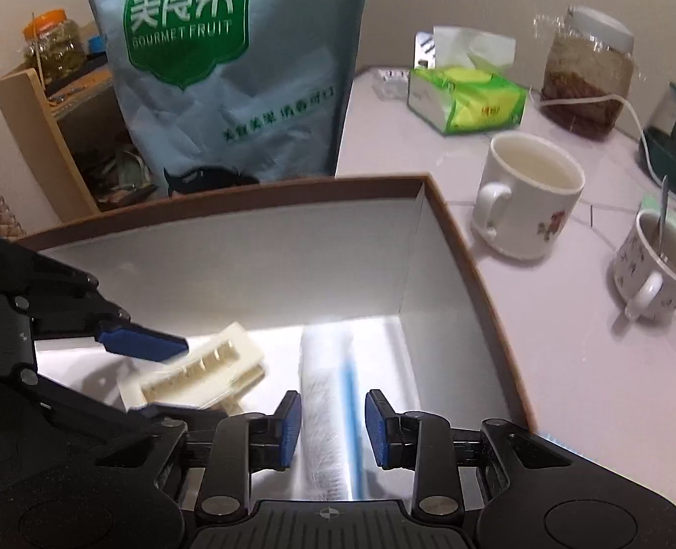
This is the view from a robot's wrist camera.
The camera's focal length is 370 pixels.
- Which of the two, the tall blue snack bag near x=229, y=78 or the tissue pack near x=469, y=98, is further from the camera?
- The tissue pack
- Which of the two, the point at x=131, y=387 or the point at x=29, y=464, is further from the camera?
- The point at x=131, y=387
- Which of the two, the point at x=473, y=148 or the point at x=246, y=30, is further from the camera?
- The point at x=473, y=148
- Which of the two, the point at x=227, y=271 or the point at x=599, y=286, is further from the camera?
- The point at x=599, y=286
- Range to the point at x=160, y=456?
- 6.7 cm
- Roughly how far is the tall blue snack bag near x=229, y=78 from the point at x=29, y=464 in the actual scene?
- 17.5 cm
